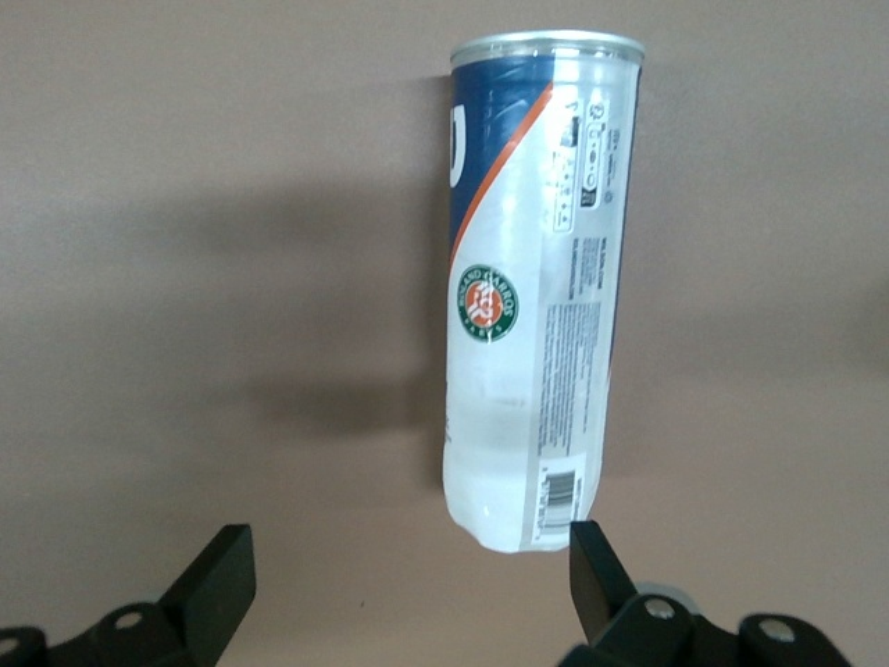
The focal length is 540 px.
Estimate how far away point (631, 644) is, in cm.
9.4
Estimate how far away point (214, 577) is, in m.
0.124
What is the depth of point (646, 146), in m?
0.258
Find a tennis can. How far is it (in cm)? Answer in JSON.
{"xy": [539, 278], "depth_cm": 20.1}
